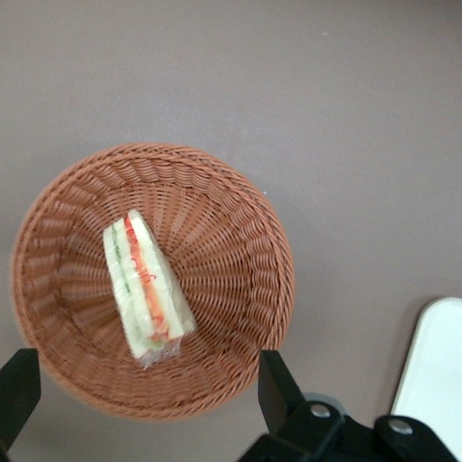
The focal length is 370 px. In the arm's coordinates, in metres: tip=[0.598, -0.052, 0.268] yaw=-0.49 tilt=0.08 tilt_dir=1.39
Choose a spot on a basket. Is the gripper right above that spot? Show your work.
Basket: pixel (244, 250)
Where the gripper would land: (171, 272)
Offset right in the picture ≈ 0.080 m
Offset up in the picture ≈ 0.013 m
Picture right, in the arm's axes = (cos(yaw), sin(yaw)) = (cos(-0.49), sin(-0.49)) = (0.882, -0.471)
Picture up, in the arm's axes = (-sin(yaw), cos(yaw)) = (0.471, 0.882)
Move = offset right × picture right + offset up × picture up = 0.080 × (0.882, -0.471) + 0.013 × (0.471, 0.882) = (0.077, -0.026) m
Target = tip + move = (0.598, -0.052) + (0.077, -0.026) = (0.675, -0.078) m
Distance to move = √(0.077² + (-0.026)²) = 0.081 m
Lined up (within 0.02 m)? 0.081 ≥ 0.02, so no
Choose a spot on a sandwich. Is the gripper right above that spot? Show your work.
Sandwich: pixel (146, 290)
Where the gripper would land: (171, 272)
Offset right in the picture ≈ -0.021 m
Offset up in the picture ≈ -0.011 m
Picture right, in the arm's axes = (cos(yaw), sin(yaw)) = (cos(-0.49), sin(-0.49)) = (0.882, -0.471)
Picture up, in the arm's axes = (-sin(yaw), cos(yaw)) = (0.471, 0.882)
Move = offset right × picture right + offset up × picture up = -0.021 × (0.882, -0.471) + (-0.011) × (0.471, 0.882) = (-0.024, 0.000) m
Target = tip + move = (0.598, -0.052) + (-0.024, 0.000) = (0.574, -0.052) m
Distance to move = √((-0.024)² + 0.000²) = 0.024 m
Lined up (within 0.02 m)? 0.024 ≥ 0.02, so no
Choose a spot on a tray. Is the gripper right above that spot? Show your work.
Tray: pixel (447, 380)
Where the gripper would land: (171, 272)
Offset right in the picture ≈ 0.324 m
Offset up in the picture ≈ -0.146 m
Picture right, in the arm's axes = (cos(yaw), sin(yaw)) = (cos(-0.49), sin(-0.49)) = (0.882, -0.471)
Picture up, in the arm's axes = (-sin(yaw), cos(yaw)) = (0.471, 0.882)
Move = offset right × picture right + offset up × picture up = 0.324 × (0.882, -0.471) + (-0.146) × (0.471, 0.882) = (0.217, -0.281) m
Target = tip + move = (0.598, -0.052) + (0.217, -0.281) = (0.815, -0.333) m
Distance to move = √(0.217² + (-0.281)²) = 0.355 m
Lined up (within 0.02 m)? 0.355 ≥ 0.02, so no
